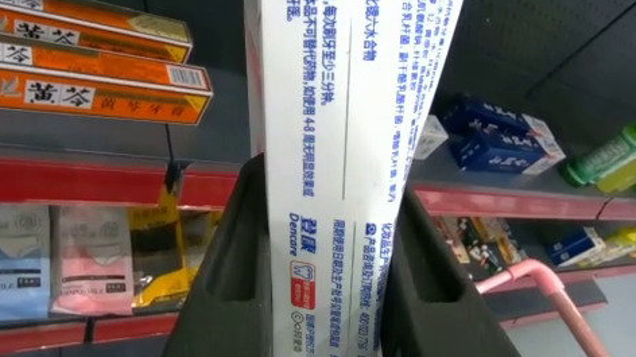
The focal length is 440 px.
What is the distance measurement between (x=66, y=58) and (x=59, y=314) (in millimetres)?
452

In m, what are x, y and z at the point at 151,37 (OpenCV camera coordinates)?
(-0.158, -0.133, 0.408)

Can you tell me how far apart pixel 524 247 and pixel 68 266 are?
1.393m

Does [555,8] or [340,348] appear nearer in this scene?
[340,348]

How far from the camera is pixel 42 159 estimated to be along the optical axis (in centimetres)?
32.3

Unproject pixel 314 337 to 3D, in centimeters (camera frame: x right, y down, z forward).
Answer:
(-0.1, 3.5, 9.6)

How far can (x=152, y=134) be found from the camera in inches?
15.45

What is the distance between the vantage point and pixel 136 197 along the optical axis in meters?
0.378

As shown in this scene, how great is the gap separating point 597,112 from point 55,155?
4.321 feet

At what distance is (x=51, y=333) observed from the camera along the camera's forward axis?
0.622m

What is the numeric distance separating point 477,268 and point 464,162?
720mm

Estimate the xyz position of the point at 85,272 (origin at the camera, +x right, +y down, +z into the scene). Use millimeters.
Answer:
(-359, 146, 649)

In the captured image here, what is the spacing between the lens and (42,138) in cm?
33.1

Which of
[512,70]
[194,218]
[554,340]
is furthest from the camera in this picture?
[554,340]

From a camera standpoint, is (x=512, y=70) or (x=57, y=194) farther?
(x=512, y=70)

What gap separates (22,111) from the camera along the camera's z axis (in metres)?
0.335

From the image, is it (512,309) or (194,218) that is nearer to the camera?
(194,218)

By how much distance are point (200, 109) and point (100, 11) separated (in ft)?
0.412

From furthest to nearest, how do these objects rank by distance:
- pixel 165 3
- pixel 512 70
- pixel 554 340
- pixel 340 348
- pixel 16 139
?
1. pixel 554 340
2. pixel 512 70
3. pixel 165 3
4. pixel 16 139
5. pixel 340 348

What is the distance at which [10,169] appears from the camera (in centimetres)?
31.3

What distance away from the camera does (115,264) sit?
26.74 inches

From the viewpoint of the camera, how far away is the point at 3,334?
584 mm

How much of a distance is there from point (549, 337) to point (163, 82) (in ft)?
6.963
